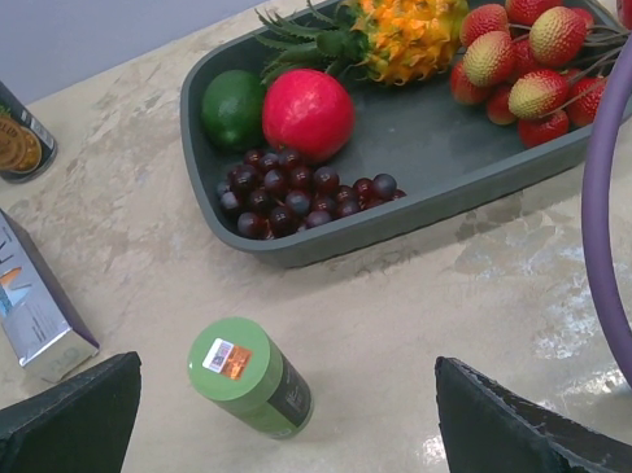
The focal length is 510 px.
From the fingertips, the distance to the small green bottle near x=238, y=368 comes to 0.134 m.
